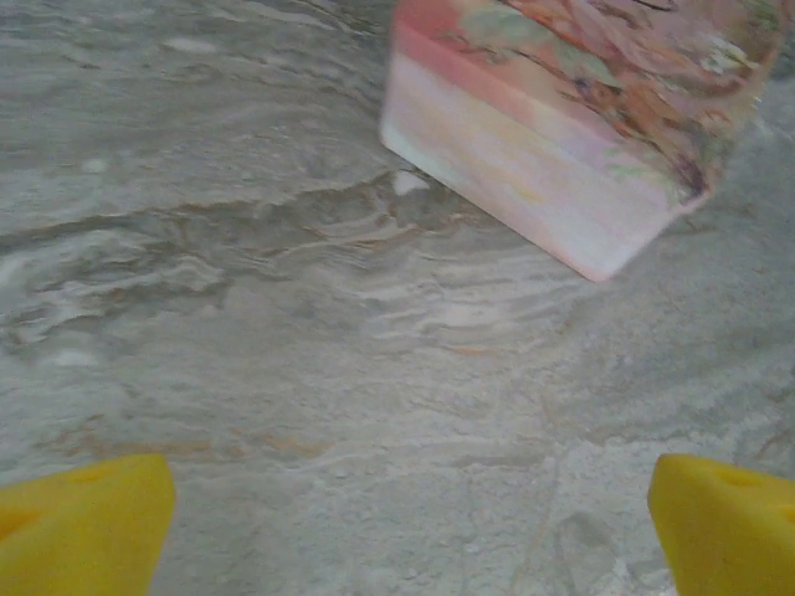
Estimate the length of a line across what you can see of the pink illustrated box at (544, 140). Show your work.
Physical size: about 18.8 cm
Endpoints: (383, 140), (734, 140)
Apparent size = 734 - 383 = 351 px
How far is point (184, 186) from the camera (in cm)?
27.6
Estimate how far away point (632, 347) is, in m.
0.28
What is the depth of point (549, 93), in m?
0.23
